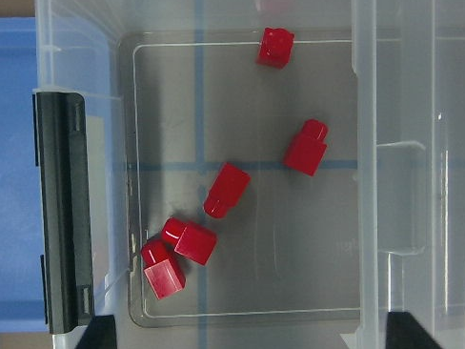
Q1. What is the vertical displacement of the red block seen at (232,181) from the gripper axis in the gripper frame? Tell me briefly.
A1. 5 mm up in the tool frame.

Q2. Report the depth value at the red block seen at (232,181). Answer in a sentence.
A2. I'd estimate 461 mm.

